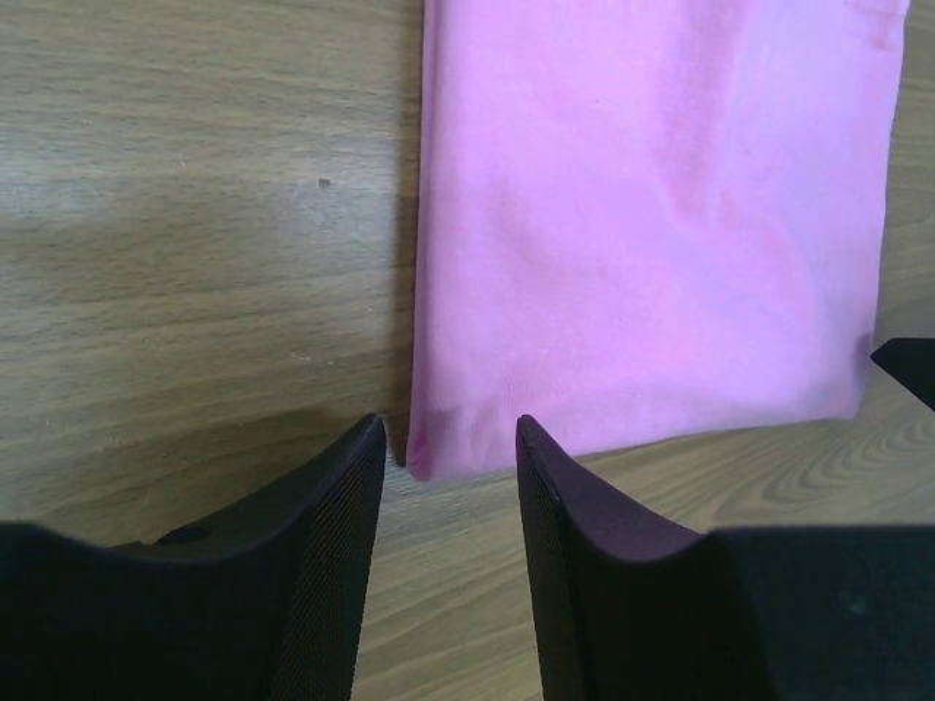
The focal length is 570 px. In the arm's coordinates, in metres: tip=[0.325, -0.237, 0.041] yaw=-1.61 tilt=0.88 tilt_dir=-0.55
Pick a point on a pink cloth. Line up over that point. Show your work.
Pink cloth: pixel (650, 230)
Spot straight below the gripper: (421, 417)
Offset right in the picture: about 0.085 m
Offset up in the picture: about 0.054 m
Picture right, in the arm's axes = (cos(yaw), sin(yaw)) = (cos(-1.61), sin(-1.61)) = (-0.039, -0.999)
Picture up, in the arm's axes = (-sin(yaw), cos(yaw)) = (0.999, -0.039)
Move = offset right * picture right + offset up * picture up = 0.085 * (-0.039, -0.999) + 0.054 * (0.999, -0.039) = (0.051, -0.087) m
Goal = tip + move = (0.325, -0.237) + (0.051, -0.087) = (0.376, -0.324) m
Distance to move = sqrt(0.051^2 + (-0.087)^2) = 0.101 m
Lined up already (within 0.02 m)? 0.101 >= 0.02, so no
